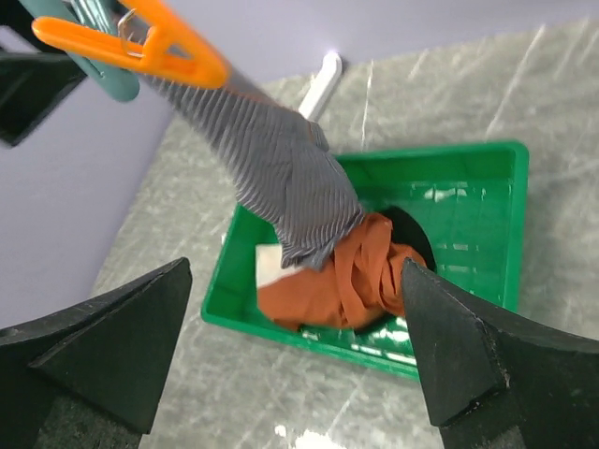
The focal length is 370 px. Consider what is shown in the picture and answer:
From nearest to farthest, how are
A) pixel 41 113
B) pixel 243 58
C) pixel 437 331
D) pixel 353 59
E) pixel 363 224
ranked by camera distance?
pixel 437 331 → pixel 41 113 → pixel 363 224 → pixel 353 59 → pixel 243 58

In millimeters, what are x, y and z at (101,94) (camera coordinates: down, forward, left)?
(-281, 801, 451)

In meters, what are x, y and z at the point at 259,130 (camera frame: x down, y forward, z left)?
(-0.081, 0.322, 0.041)

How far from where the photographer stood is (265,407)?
0.458 m

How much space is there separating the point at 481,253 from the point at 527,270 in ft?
0.150

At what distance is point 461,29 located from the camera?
0.513 m

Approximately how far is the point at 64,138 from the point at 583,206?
0.877 metres

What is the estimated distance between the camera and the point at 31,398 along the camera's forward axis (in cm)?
6.5

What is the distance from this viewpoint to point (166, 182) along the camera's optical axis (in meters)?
0.803

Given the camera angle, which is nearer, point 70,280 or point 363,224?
point 363,224

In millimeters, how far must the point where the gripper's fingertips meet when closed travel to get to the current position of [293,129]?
223

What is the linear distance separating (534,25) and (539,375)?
56.5 centimetres

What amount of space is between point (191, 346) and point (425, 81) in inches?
20.92

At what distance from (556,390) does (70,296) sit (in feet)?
2.957

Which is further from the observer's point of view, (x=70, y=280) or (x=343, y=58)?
(x=70, y=280)

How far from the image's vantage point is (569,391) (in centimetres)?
5.3

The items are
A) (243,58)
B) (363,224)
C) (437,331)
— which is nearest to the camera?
(437,331)

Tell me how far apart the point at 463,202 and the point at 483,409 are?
383 millimetres

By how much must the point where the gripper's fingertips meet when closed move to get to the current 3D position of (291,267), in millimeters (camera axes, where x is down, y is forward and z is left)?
(41, 331, 14)

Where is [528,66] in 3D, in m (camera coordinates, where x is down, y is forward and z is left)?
(-0.196, 0.457, -0.279)

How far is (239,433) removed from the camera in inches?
18.17

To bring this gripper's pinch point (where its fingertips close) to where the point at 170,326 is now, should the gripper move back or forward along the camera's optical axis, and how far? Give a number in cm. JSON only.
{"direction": "back", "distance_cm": 2.2}

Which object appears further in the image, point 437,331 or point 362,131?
point 362,131

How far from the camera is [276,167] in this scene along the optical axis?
0.351 metres

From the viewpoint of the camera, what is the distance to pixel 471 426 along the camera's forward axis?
0.277 feet

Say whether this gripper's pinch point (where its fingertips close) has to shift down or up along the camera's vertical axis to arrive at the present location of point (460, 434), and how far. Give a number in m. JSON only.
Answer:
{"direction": "down", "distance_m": 0.035}

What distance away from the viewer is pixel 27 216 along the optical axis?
2.307 feet
